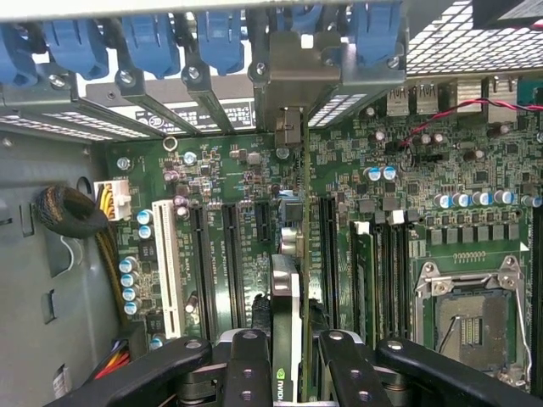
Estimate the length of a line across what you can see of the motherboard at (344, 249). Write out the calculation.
True size ≈ 27.5 cm
Edges: (120, 248), (534, 251)
Apparent size = √((534 − 120)² + (251 − 248)²) = 414 px
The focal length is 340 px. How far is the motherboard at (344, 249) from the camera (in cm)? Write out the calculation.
Depth = focal length × true size / apparent size = 340 × 27.5 / 414 = 22.6 cm
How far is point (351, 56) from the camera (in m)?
0.101
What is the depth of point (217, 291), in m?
0.219
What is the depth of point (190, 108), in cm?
13.7
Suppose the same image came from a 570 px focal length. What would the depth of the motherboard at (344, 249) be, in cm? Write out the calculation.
Depth = focal length × true size / apparent size = 570 × 27.5 / 414 = 37.9 cm
